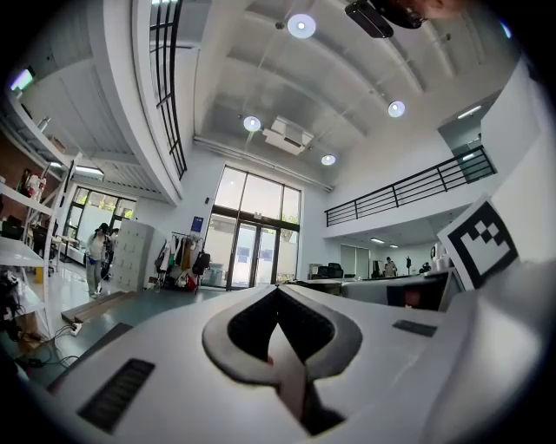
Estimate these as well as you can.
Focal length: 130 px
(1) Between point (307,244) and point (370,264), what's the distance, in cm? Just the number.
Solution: 430.6
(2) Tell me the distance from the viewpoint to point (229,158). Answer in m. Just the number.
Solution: 4.478
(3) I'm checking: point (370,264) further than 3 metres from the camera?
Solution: Yes.
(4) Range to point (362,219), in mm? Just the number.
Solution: 4080
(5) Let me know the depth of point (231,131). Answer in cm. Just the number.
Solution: 427.0
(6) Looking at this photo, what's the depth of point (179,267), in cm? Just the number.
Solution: 282.4
